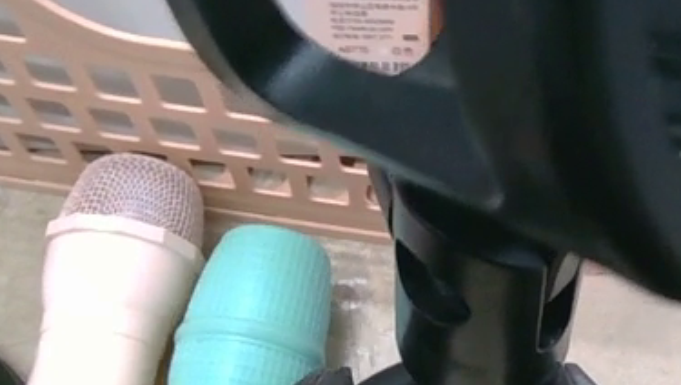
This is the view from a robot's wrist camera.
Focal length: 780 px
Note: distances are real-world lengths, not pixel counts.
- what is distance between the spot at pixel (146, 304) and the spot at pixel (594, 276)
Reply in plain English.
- The spot at pixel (594, 276) lies at a distance from the spot at pixel (146, 304) of about 6.0 inches.
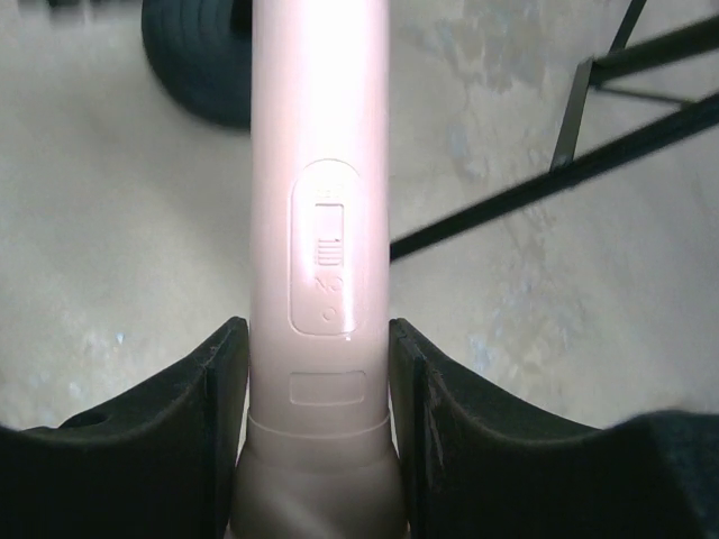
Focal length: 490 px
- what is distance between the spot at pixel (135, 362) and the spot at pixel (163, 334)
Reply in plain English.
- The spot at pixel (163, 334) lies at a distance from the spot at pixel (135, 362) of about 1.0 inches.
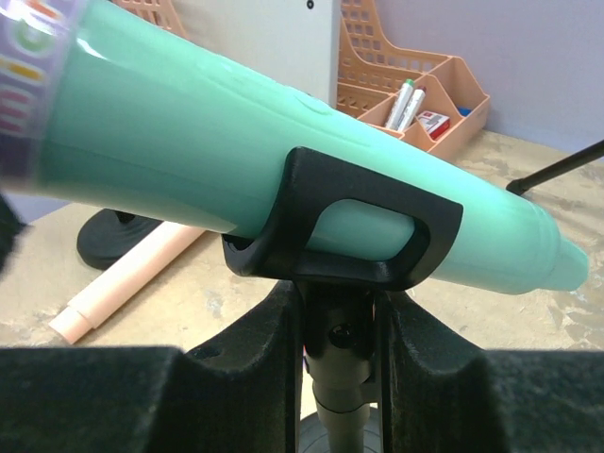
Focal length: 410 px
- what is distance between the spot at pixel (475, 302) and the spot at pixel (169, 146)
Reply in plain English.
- The spot at pixel (169, 146) lies at a distance from the spot at pixel (475, 302) of about 12.9 inches.
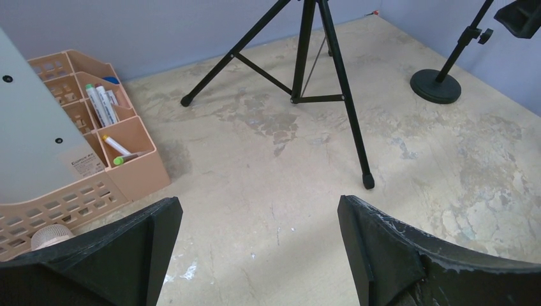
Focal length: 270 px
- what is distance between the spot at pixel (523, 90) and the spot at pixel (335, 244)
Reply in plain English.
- The spot at pixel (335, 244) lies at a distance from the spot at pixel (523, 90) of about 24.7 inches.
